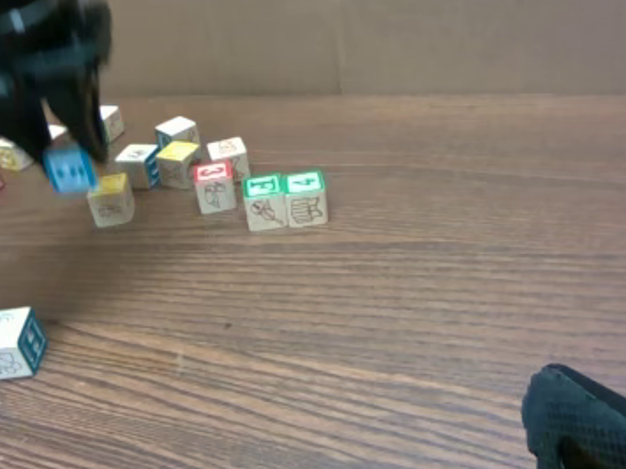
the green-faced cube at x=305, y=193 depth value: 16.5 inches
the pale picture cube at x=7, y=342 depth value: 12.9 inches
the white cube at x=228, y=150 depth value: 19.4 inches
the white cube at x=228, y=150 L-R distance from jaws: left by 1.0 inches
the pale picture cube at x=7, y=342 left-right relation to gripper: left
